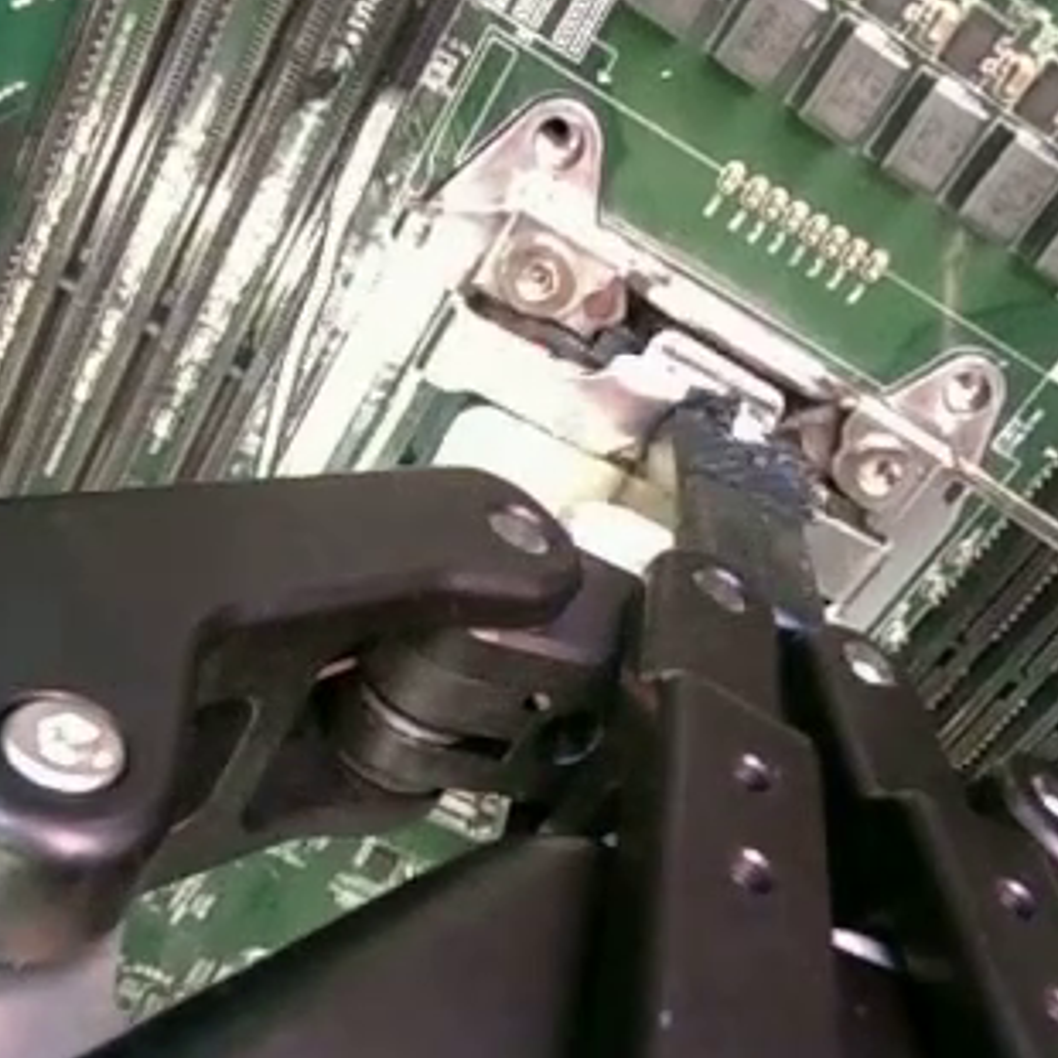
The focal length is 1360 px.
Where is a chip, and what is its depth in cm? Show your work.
Position in the image: (943, 124)
Opposite edges: (905, 185), (965, 94)
Span in the image = sqrt((965 - 905)^2 + (185 - 94)^2) = 109 px
Actual span ≈ 1.0 cm
Distance = focal length * actual span / span in the image = 1360 * 1.0 / 109 = 12.5 cm
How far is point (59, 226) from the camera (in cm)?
14.7
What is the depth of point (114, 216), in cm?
14.7
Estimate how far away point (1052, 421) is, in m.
0.163
